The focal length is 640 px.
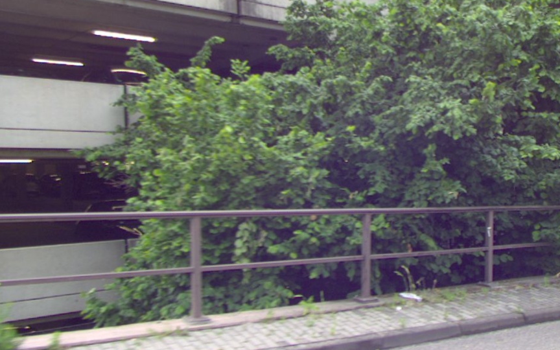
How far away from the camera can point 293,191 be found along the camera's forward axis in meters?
7.40

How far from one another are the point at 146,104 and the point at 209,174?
5.89 ft

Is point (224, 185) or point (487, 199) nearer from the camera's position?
point (224, 185)

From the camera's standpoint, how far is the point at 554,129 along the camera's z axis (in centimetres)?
928

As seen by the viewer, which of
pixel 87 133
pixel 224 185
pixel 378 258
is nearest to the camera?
pixel 224 185

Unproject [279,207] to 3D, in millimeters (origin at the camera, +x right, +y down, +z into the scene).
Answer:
(1, 377, 7703)

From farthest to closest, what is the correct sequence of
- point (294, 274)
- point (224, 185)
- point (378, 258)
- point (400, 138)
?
1. point (294, 274)
2. point (400, 138)
3. point (378, 258)
4. point (224, 185)

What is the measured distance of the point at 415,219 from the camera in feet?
25.8

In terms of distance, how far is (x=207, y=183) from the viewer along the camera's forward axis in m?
7.53

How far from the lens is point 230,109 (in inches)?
333

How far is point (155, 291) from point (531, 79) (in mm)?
5836

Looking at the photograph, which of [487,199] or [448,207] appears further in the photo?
[487,199]

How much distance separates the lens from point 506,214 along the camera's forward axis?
8817 mm

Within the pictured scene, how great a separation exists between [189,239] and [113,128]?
582cm

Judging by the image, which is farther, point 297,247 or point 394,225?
point 394,225

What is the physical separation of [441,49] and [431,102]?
4.63 feet

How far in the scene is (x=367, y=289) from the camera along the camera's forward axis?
7924 millimetres

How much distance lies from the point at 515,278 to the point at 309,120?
361cm

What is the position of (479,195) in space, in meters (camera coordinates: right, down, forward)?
(2.90, 0.28, 9.09)

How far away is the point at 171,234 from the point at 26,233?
53.2 feet

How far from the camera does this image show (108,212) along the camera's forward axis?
5.73 m

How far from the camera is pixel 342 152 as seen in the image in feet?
30.9

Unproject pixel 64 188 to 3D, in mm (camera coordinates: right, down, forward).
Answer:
(-10146, 657, 31944)
